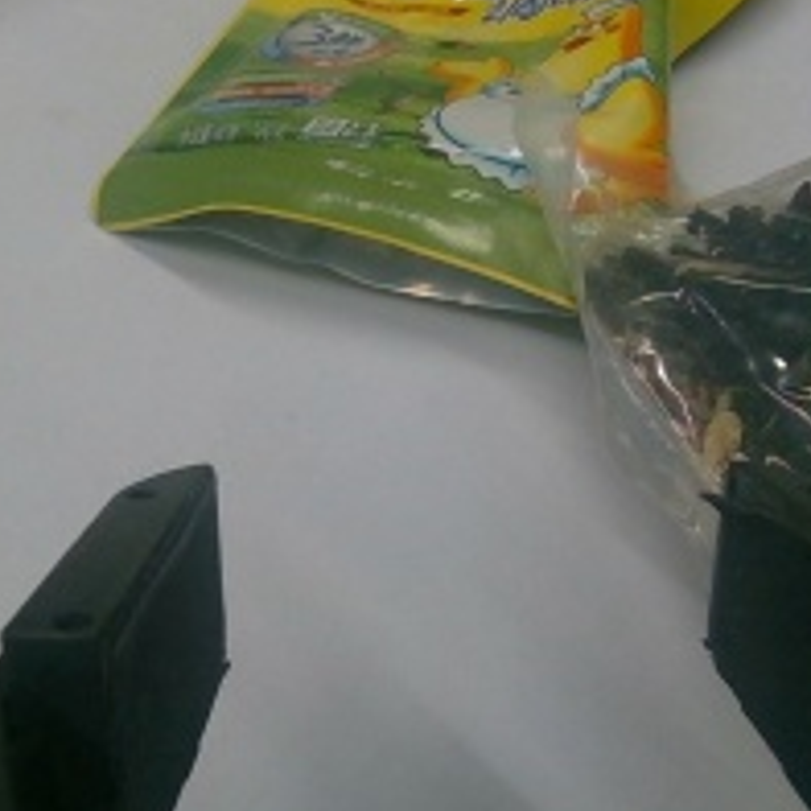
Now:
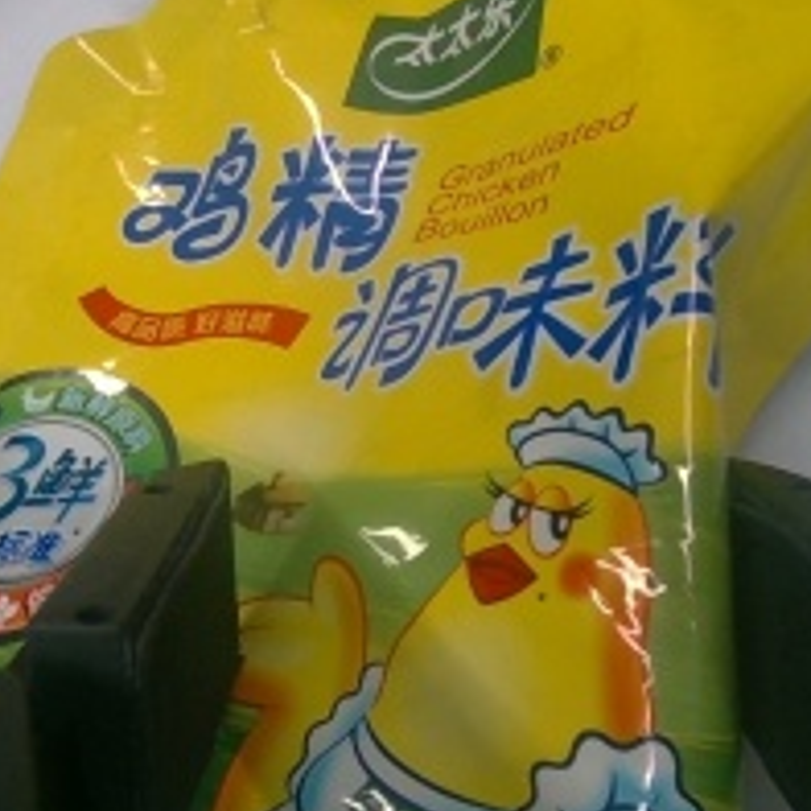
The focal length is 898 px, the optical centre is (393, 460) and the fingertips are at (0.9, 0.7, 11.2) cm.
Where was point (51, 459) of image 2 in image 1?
[336, 32]
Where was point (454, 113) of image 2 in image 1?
out of view
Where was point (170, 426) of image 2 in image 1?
[401, 30]
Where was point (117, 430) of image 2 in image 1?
[371, 29]
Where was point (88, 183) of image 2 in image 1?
out of view
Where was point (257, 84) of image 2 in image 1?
out of view
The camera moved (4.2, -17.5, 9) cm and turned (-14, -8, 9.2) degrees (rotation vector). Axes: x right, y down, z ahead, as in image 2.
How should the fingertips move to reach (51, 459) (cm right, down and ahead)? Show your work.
Match in image 1: (336, 32)
Lens distortion: small
Corrected for the turn = (336, 32) rotated by (14, 8, -9.2) degrees = (364, -268)
Disparity in y = -268 - 459 = -727 px
Pixels from centre = -268 - 460 = -728 px
Depth = (focal length * move down - pixels from centre * move ahead) / disparity = (898 * (-17.5) - (-728) * 9) / (-727) = (-15715 - (-6552)) / (-727) = -9163 / (-727) = 12.6 cm
Right of the camera = (x - centre x) * depth / focal length = (51 - 393) * 12.6 / 898 = -4.8 cm
Down from the camera = (y - centre y) * depth / focal length = (459 - 460) * 12.6 / 898 = 0.0 cm
Offset = (right, down, depth) - fingertips = (-4.8, 0.0, 12.6) - (0.9, 0.7, 11.2) = (-5.7, -0.7, 1.4) cm
Would closing now pinch that exact spot? no
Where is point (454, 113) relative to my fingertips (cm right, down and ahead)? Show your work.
Match in image 1: out of view, so can't triangulate
Depth by eye ~ 12.4 cm
Right of the camera = (x - centre x) * depth / focal length = (454 - 393) * 12.4 / 898 = 0.8 cm
Down from the camera = (y - centre y) * depth / focal length = (113 - 460) * 12.4 / 898 = -4.8 cm
Offset = (right, down, depth) - fingertips = (0.8, -4.8, 12.4) - (0.9, 0.7, 11.2) = (-0.1, -5.5, 1.2) cm
Would closing now pinch that exact spot? no
